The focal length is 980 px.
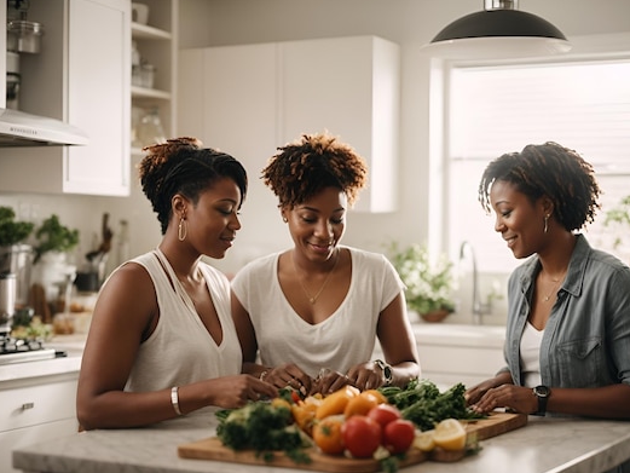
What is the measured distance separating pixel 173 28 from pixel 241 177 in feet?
8.85

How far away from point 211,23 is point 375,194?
1.55 metres

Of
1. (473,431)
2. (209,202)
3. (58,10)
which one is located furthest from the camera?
(58,10)

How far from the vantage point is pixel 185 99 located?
5226mm

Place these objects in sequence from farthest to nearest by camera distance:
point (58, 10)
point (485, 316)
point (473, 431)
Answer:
1. point (485, 316)
2. point (58, 10)
3. point (473, 431)

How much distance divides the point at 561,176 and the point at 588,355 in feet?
1.54

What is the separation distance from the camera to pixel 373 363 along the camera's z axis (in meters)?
2.56

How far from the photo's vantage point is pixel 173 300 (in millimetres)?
2375

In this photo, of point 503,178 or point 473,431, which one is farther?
point 503,178

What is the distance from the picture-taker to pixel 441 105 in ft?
17.0

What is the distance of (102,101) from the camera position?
445 cm

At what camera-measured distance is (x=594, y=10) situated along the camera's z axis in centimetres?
475

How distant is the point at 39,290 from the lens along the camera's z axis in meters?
4.51

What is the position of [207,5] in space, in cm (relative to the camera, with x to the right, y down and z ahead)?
(-61, -131, 560)

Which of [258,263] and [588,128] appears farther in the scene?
[588,128]

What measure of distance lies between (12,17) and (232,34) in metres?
1.63

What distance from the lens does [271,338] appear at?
2728mm

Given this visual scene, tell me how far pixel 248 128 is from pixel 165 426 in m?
2.97

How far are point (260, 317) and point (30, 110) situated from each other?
2.02m

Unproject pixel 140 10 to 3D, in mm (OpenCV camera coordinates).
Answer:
(-869, -1129, 4921)

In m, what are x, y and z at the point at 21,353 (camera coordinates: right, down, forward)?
(-1.09, 0.44, 3.66)

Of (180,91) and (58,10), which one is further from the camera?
(180,91)

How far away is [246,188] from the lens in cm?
263
